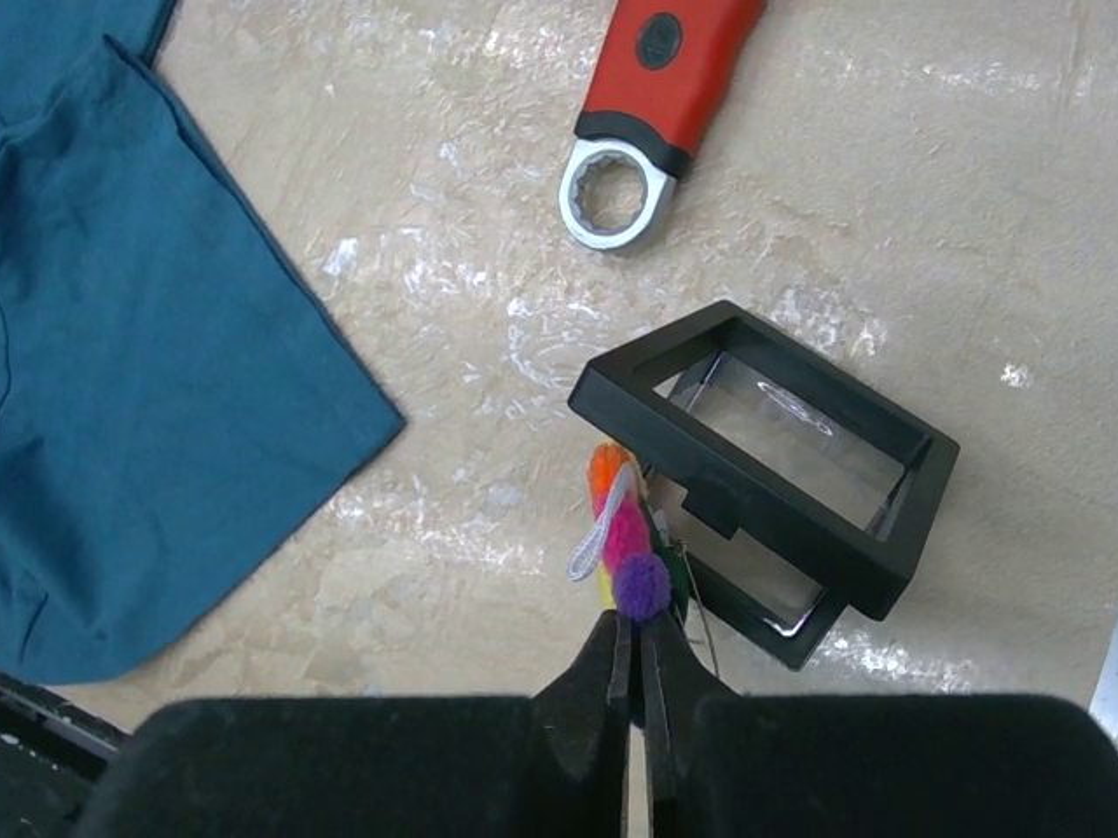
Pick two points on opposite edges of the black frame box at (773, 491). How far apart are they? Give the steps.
Actual span ~ 6.8 cm
Edge pixels: (582, 370), (911, 579)
Span in pixels = sqrt((911 - 582)**2 + (579 - 370)**2) = 390 px
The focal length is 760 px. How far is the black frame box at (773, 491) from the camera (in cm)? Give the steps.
Distance from the camera = focal length * actual span / span in pixels = 760 * 6.8 / 390 = 13.3 cm
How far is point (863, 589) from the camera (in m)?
0.13
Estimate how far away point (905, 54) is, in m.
0.19
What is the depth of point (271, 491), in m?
0.27
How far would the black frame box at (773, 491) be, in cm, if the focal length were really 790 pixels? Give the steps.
Distance from the camera = focal length * actual span / span in pixels = 790 * 6.8 / 390 = 13.8 cm
